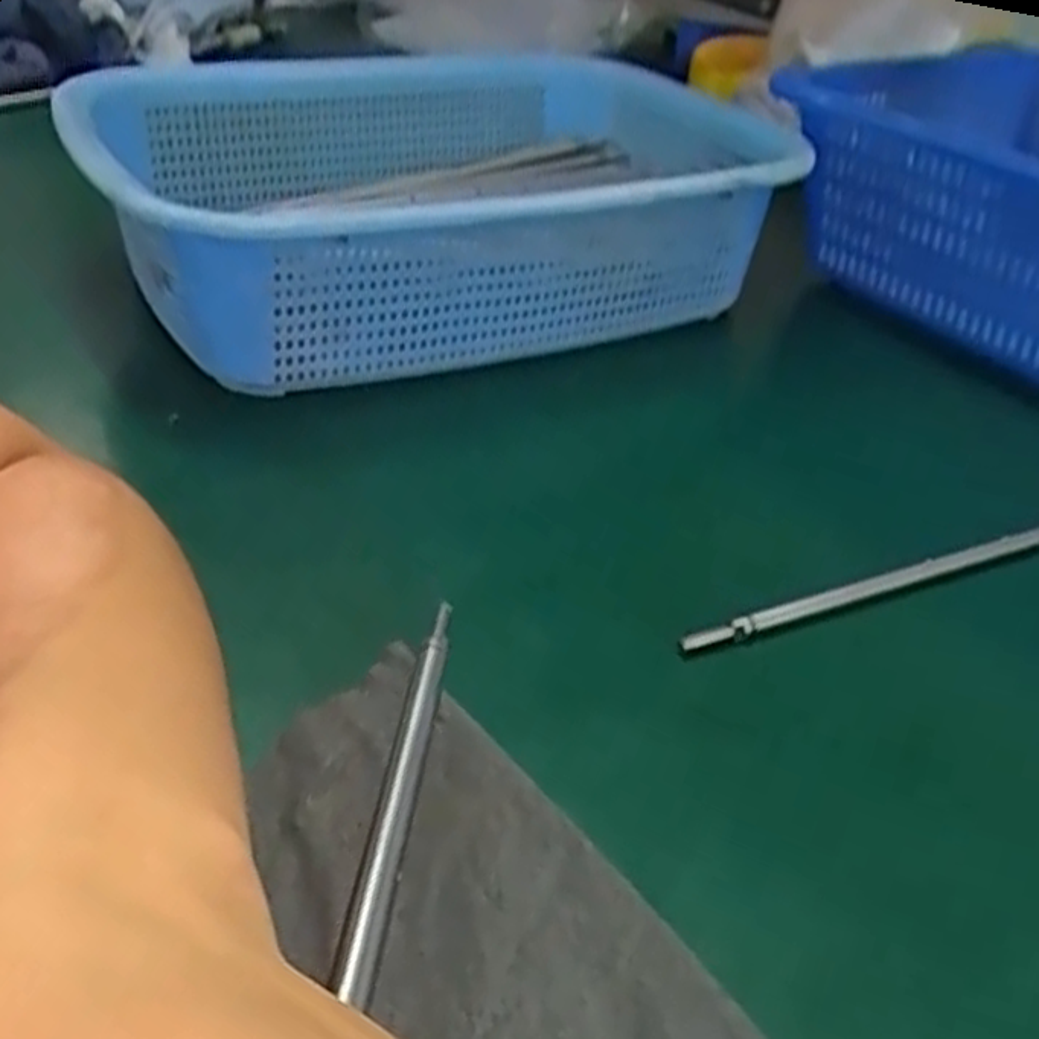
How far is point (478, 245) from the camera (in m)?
0.484
